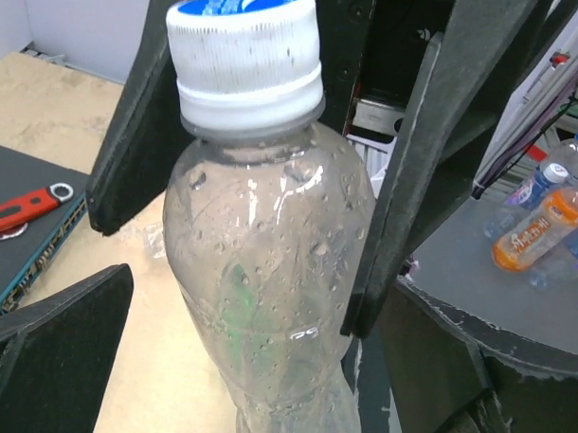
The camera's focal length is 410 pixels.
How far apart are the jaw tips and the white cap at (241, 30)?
94 millimetres
